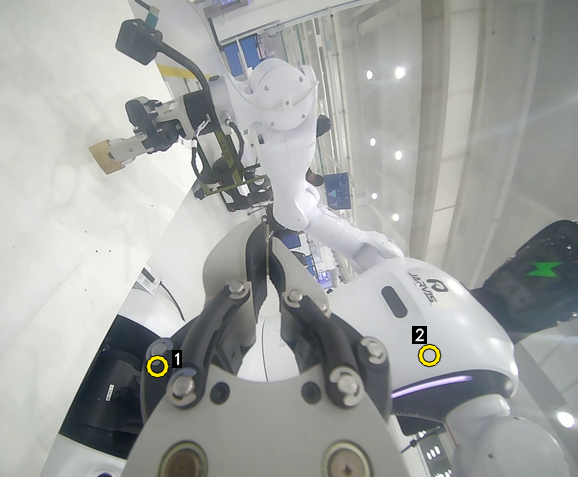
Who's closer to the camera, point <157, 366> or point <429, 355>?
point <157, 366>

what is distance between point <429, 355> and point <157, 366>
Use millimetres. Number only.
393

